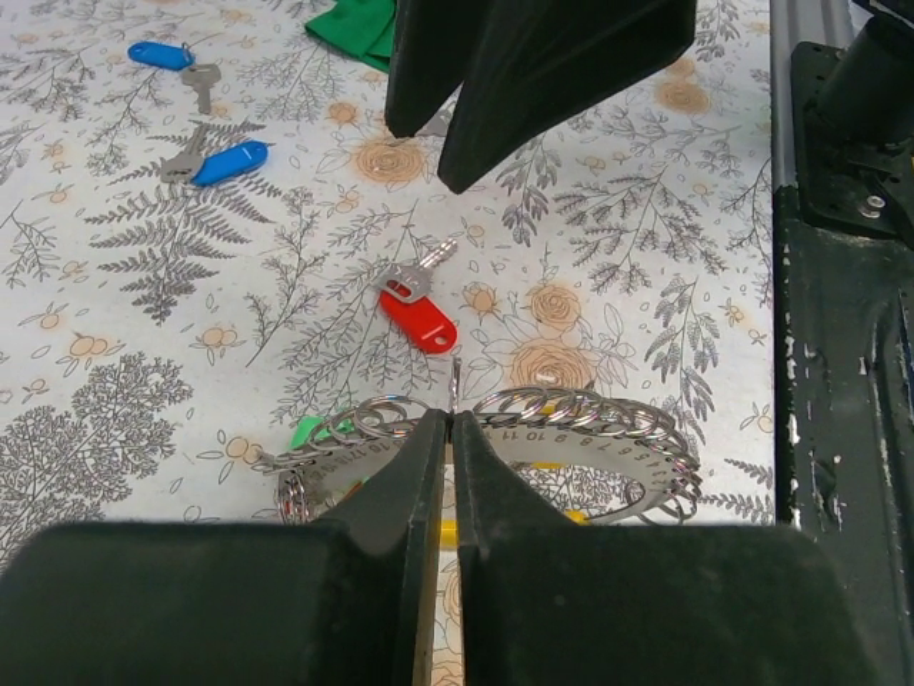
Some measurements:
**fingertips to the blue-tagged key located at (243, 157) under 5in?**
no

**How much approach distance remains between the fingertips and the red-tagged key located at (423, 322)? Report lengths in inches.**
Something like 4.1in.

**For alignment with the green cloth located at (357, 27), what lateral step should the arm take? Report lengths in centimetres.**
Close to 6.9cm to the left.

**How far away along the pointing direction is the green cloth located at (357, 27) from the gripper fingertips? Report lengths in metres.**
Roughly 0.348m ahead of the tips.

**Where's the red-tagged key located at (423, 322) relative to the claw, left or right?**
Left, as far as I can tell.

